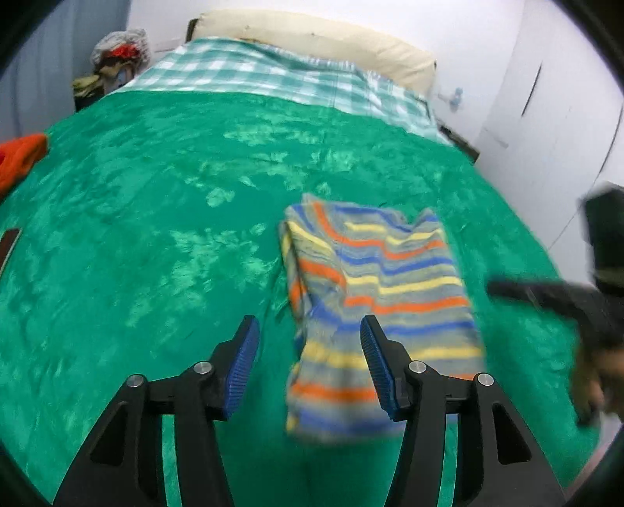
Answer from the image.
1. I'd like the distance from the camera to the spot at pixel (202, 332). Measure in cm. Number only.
16.7
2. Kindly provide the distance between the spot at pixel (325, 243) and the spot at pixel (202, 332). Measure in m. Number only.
0.140
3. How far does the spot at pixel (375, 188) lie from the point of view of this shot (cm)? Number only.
37.4
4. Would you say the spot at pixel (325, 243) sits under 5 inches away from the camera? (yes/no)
no
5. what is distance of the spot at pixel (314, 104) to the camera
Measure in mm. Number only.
788
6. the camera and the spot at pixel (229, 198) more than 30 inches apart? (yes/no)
no
